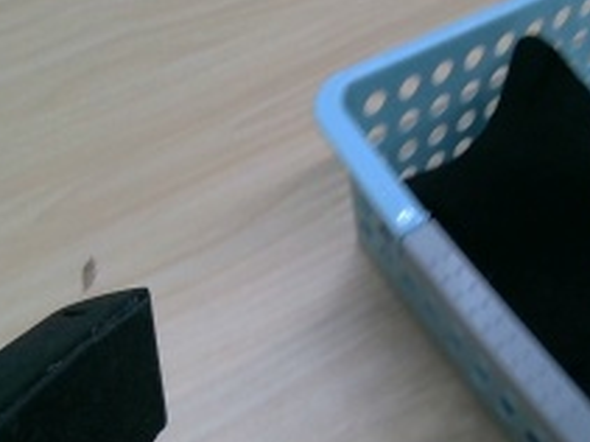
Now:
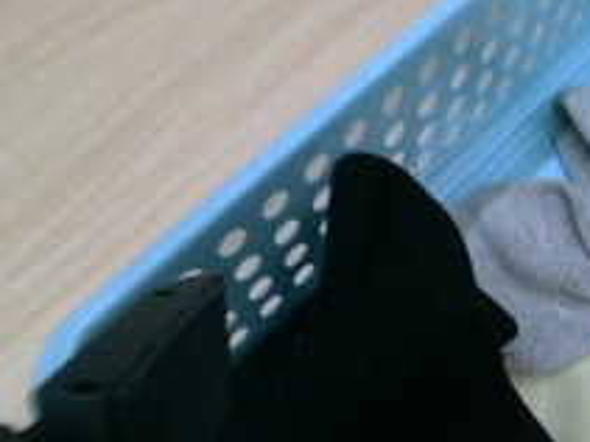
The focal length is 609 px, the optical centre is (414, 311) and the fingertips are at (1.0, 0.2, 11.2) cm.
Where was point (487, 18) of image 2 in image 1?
out of view
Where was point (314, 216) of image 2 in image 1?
[490, 85]
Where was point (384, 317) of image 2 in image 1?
[533, 147]
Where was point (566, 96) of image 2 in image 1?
out of view
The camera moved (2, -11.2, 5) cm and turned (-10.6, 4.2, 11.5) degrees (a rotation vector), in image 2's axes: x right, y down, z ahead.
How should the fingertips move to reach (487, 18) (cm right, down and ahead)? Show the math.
Same point in image 1: out of view, so can't triangulate
Depth ≈ 18.3 cm
Right of the camera = (x - centre x) * depth / focal length = (487 - 414) * 18.3 / 609 = 2.2 cm
Down from the camera = (y - centre y) * depth / focal length = (18 - 311) * 18.3 / 609 = -8.8 cm
Offset = (right, down, depth) - fingertips = (2.2, -8.8, 18.3) - (1.0, 0.2, 11.2) = (1.2, -9.0, 7.1) cm
Is that point where the fingertips would close? no
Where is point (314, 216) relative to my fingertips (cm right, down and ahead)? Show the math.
Same point in image 1: (490, 85)
Lens distortion: small
Corrected for the turn = (490, 85) rotated by (10.6, -4.2, -11.5) degrees = (388, -60)
Disparity in y = -60 - 216 = -276 px
Pixels from centre = -60 - 311 = -371 px
Depth = (focal length * move down - pixels from centre * move ahead) / disparity = (609 * (-11.2) - (-371) * 5) / (-276) = (-6820.8 - (-1855)) / (-276) = -4965.8 / (-276) = 18.0 cm
Right of the camera = (x - centre x) * depth / focal length = (314 - 414) * 18.0 / 609 = -3.0 cm
Down from the camera = (y - centre y) * depth / focal length = (216 - 311) * 18.0 / 609 = -2.8 cm
Offset = (right, down, depth) - fingertips = (-3.0, -2.8, 18.0) - (1.0, 0.2, 11.2) = (-4.0, -3.0, 6.8) cm
Is that point where the fingertips would close? no
